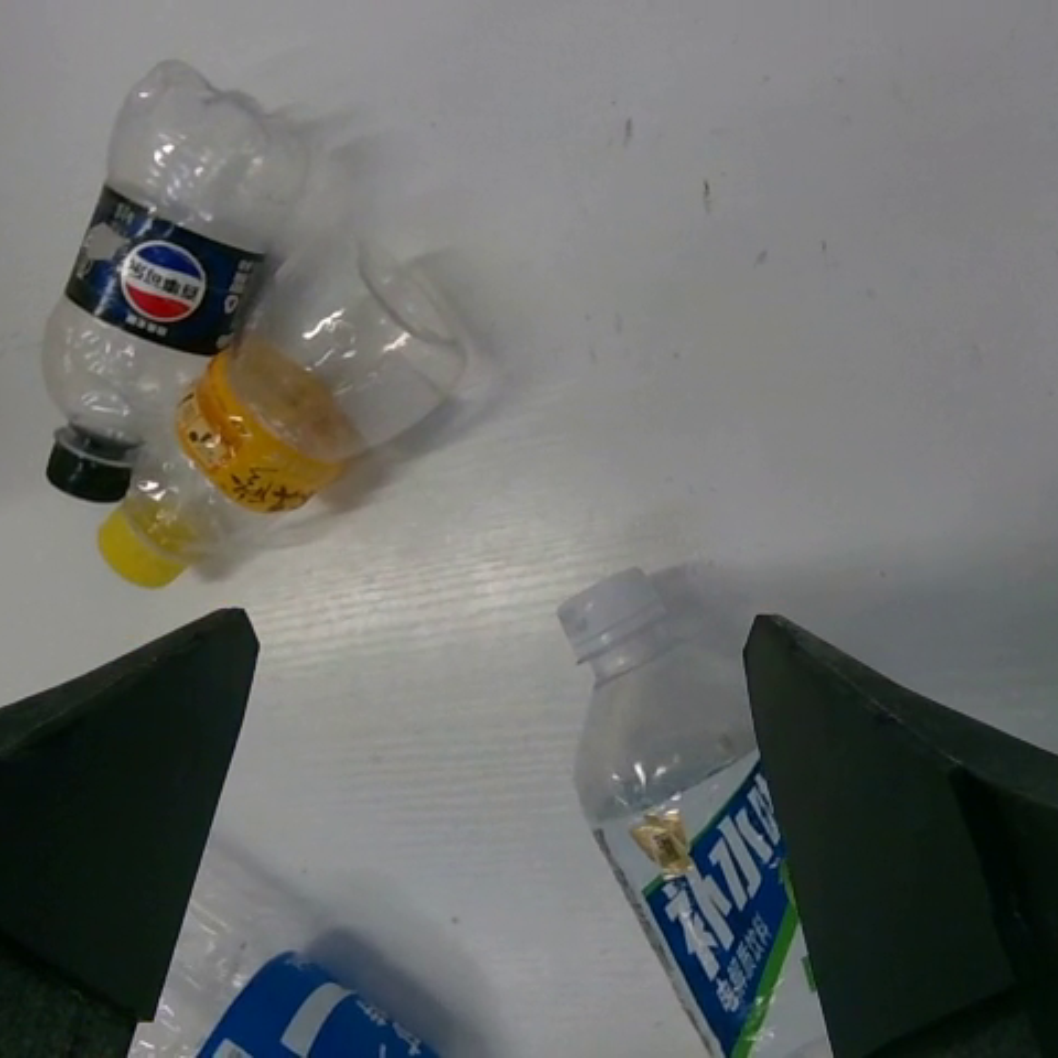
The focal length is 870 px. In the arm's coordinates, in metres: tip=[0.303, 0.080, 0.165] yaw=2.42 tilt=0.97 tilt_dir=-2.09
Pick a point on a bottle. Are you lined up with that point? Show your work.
Bottle: pixel (203, 186)
Where the gripper would land if lowered vertically: (613, 613)
Gap right in the picture ≈ -0.130 m
Gap up in the picture ≈ 0.137 m
Picture right, in the arm's axes = (cos(yaw), sin(yaw)) = (cos(2.42), sin(2.42)) = (-0.751, 0.661)
Picture up, in the arm's axes = (-sin(yaw), cos(yaw)) = (-0.661, -0.751)
Move = gap right · picture right + gap up · picture up = -0.130 · (-0.751, 0.661) + 0.137 · (-0.661, -0.751) = (0.007, -0.189) m
Goal = tip + move = (0.303, 0.080) + (0.007, -0.189) = (0.310, -0.109) m
Distance to move = √(0.007² + (-0.189)²) = 0.189 m
Lined up (within 0.02 m)? 0.189 ≥ 0.02, so no
